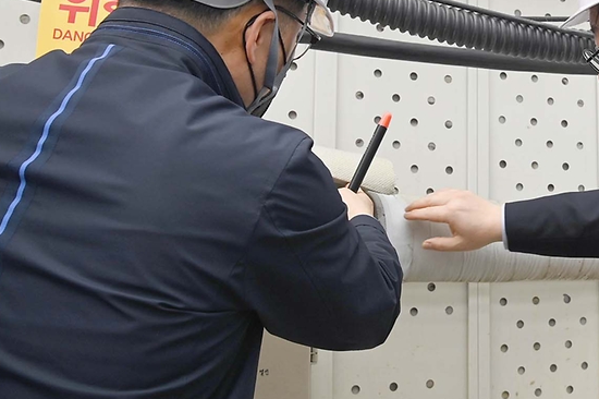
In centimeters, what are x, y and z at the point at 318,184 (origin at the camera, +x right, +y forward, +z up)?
(2, 63, 1)

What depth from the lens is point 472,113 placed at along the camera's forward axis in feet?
4.41

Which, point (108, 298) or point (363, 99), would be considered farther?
point (363, 99)

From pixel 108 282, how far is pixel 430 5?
67 centimetres

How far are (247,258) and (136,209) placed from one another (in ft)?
0.31

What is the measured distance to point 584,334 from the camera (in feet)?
4.66

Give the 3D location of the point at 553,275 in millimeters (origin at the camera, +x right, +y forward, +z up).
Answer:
(417, 1193, -125)

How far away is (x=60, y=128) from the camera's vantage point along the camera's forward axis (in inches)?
24.4

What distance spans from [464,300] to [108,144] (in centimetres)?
89

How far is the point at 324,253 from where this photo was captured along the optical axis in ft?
2.08

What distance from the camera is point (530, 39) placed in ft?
3.67

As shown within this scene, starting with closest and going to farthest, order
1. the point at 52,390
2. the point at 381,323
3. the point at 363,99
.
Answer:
the point at 52,390 < the point at 381,323 < the point at 363,99

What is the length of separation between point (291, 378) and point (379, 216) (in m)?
0.25

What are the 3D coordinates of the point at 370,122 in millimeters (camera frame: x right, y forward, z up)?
(126, 1295, 135)

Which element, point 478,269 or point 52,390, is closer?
point 52,390

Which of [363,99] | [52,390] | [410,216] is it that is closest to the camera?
[52,390]

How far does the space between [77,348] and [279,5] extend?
15.4 inches

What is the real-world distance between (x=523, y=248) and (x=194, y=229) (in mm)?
664

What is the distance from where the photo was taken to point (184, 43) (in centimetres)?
70

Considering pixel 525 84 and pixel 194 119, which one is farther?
pixel 525 84

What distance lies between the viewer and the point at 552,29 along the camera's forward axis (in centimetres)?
112

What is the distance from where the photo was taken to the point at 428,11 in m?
1.06

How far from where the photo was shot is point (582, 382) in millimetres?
1414
